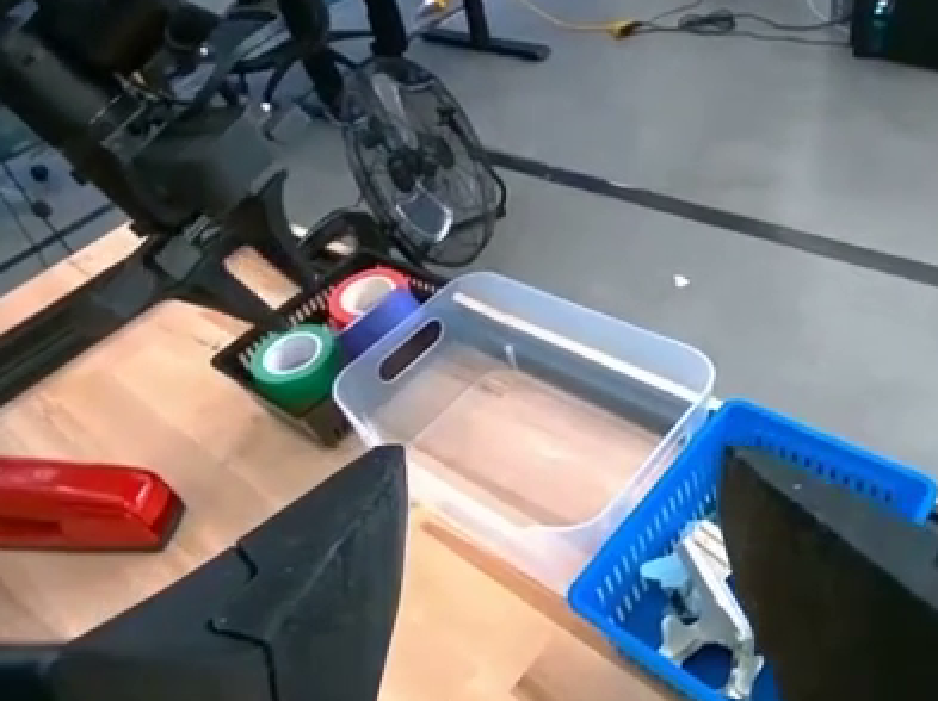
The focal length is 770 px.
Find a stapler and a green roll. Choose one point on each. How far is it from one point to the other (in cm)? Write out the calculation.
Stapler: pixel (27, 504), depth ≈ 49.6 cm
Green roll: pixel (299, 363), depth ≈ 54.6 cm
Offset in the image plane ≈ 18.8 cm
Depth offset = 54.6 - 49.6 = 5.0 cm
Distance = √(offset in the image plane² + depth offset²) = √(18.8² + 5.0²) = 19.5 cm
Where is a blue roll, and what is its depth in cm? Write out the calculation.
Position in the image: (378, 320)
Opposite edges: (343, 349), (412, 294)
Apparent size = √((412 - 343)² + (349 - 294)²) = 88 px
Physical size ≈ 6.6 cm
Depth = focal length · physical size / apparent size = 770 · 6.6 / 88 = 57.8 cm
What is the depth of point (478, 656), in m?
0.406
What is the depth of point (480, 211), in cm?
219.2
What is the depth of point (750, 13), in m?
3.240
